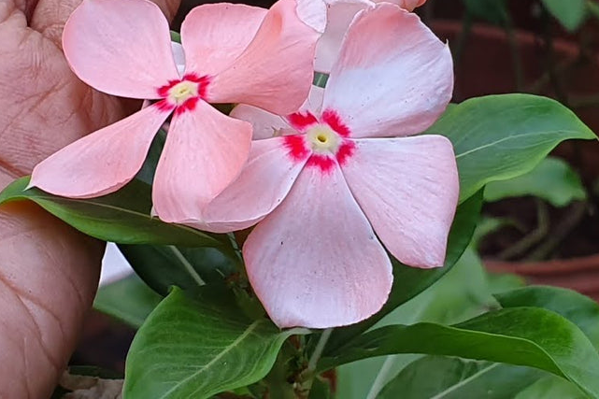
breadth of the pink periwinkle flower located at (348,179)	4.8 cm
dist the green leaf located at (109,214) to the pink periwinkle flower located at (348,179)	3.9 cm
camera-to-flower petal located at (318,257) distance	20.3 cm
the flower petal located at (318,257) - width	2.2 cm
